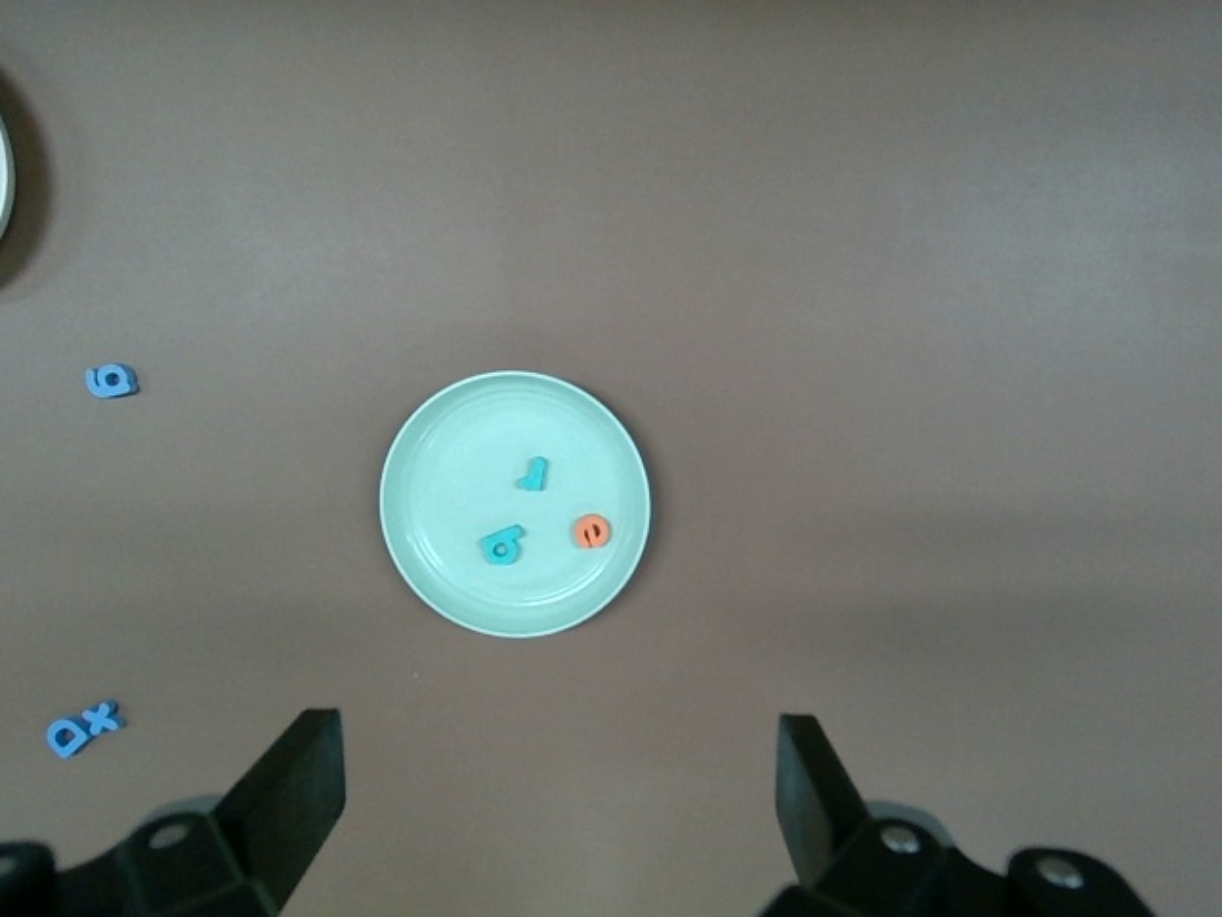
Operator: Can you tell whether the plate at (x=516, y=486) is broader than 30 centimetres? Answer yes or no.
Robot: No
